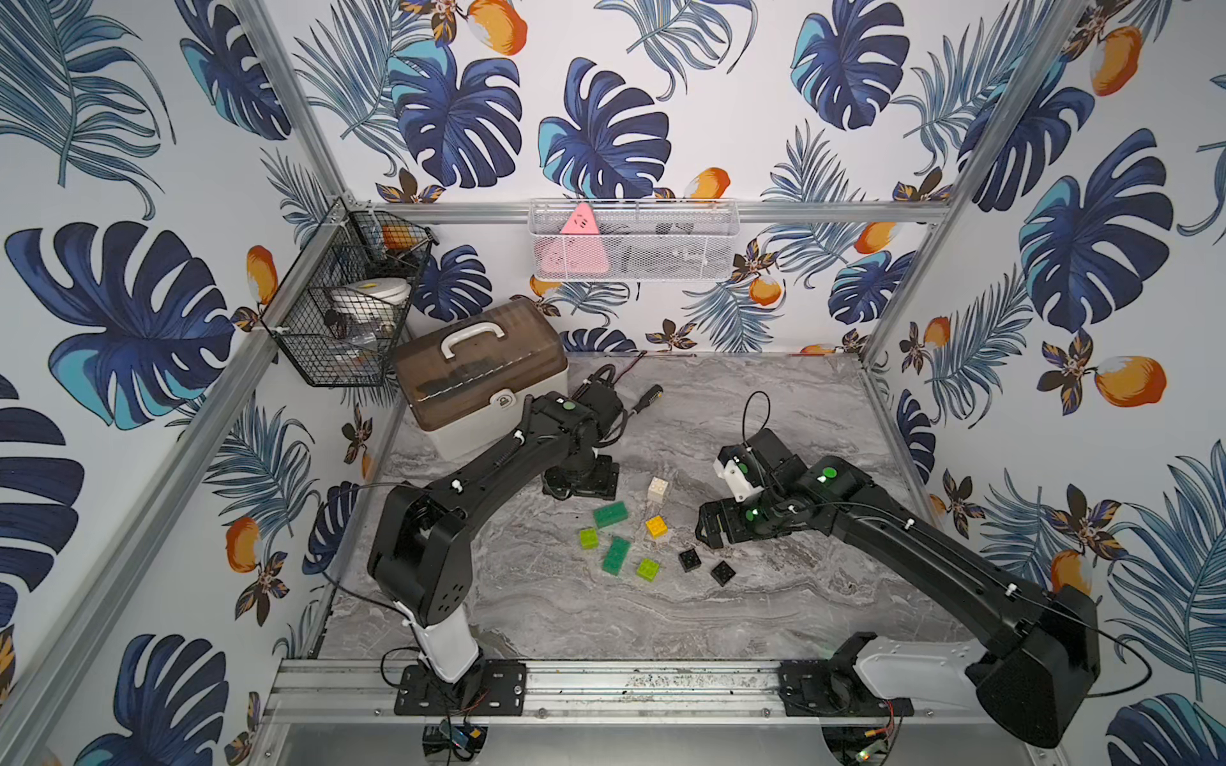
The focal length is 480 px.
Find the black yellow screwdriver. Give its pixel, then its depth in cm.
(656, 391), 113.0 cm
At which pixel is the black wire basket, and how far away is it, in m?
(340, 307), 0.820 m
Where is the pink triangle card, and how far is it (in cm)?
(578, 251), 88.8 cm
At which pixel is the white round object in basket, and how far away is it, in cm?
(366, 298), 80.7 cm
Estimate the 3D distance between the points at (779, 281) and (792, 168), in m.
0.262
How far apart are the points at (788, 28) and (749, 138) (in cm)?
16.2
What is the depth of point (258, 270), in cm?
73.9
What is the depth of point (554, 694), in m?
0.768
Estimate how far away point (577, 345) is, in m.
1.257
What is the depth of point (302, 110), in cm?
79.9
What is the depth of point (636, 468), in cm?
102.0
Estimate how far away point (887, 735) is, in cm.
72.3
